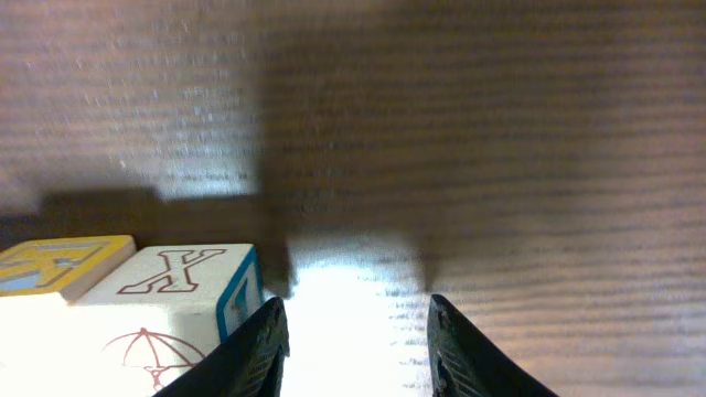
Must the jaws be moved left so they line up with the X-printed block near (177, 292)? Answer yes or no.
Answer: yes
